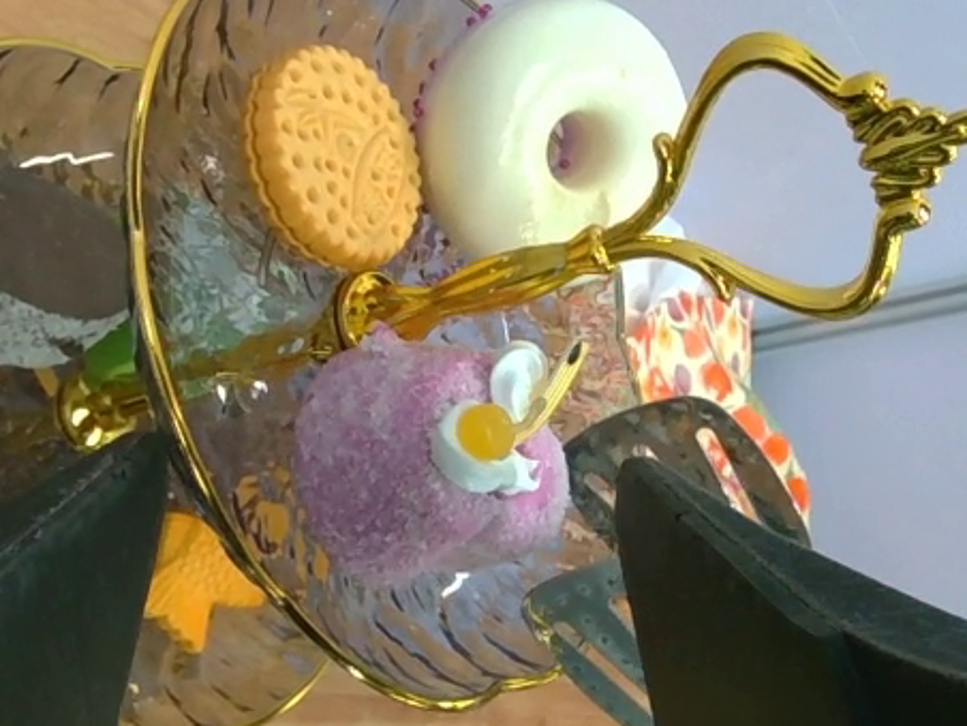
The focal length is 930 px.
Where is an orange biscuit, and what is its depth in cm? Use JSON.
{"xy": [328, 140], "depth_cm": 18.5}
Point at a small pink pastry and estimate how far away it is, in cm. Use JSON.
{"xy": [431, 493], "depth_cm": 16.2}
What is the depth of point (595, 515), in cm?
18.8
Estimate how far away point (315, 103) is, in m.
0.183
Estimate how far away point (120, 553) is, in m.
0.125
